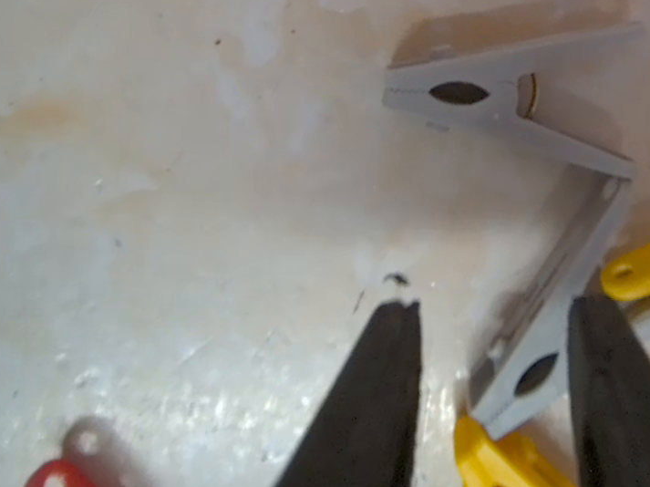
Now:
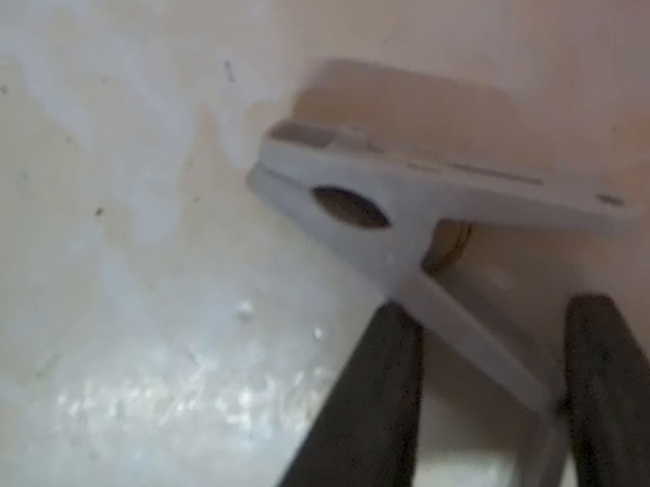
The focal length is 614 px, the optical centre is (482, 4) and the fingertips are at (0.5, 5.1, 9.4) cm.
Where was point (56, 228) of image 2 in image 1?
[183, 56]
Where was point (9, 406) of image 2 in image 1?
[143, 195]
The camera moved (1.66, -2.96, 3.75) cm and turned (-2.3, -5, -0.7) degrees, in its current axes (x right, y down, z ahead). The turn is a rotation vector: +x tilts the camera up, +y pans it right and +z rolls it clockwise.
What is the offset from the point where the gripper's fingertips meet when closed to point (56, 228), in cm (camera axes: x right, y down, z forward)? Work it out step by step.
In image 1: (183, 56)
Lens distortion: small
With the camera's turn undone = (183, 56) rotated by (2.3, 5, 0.7) degrees = (247, 27)
Parallax in y = 27 - 228 = -201 px
Pixels from centre = 27 - 4 = 23 px
Depth = (focal length × move down - pixels from centre × move ahead) / parallax = (614 × (-2.96) - 23 × 3.75) / (-201) = (-1817.44 - 86.25) / (-201) = -1903.69 / (-201) = 9.5 cm
Right of the camera ≈ -6.6 cm
Down from the camera ≈ 3.2 cm
Offset = (right, down, depth) - fingertips = (-6.6, 3.2, 9.5) - (0.5, 5.1, 9.4) = (-7.1, -1.9, 0.1) cm
Between the fingers? no
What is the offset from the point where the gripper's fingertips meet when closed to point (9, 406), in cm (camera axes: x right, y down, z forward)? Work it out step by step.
In image 1: (143, 195)
Lens distortion: small
With the camera's turn undone = (143, 195) rotated by (2.3, 5, 0.7) degrees = (211, 157)
Parallax in y = 157 - 406 = -249 px
Pixels from centre = 157 - 4 = 153 px
Depth = (focal length × move down - pixels from centre × move ahead) / parallax = (614 × (-2.96) - 153 × 3.75) / (-249) = (-1817.44 - 573.75) / (-249) = -2391.19 / (-249) = 9.6 cm
Right of the camera ≈ -7.4 cm
Down from the camera ≈ 5.9 cm
Offset = (right, down, depth) - fingertips = (-7.4, 5.9, 9.6) - (0.5, 5.1, 9.4) = (-7.9, 0.8, 0.2) cm
Between the fingers? no
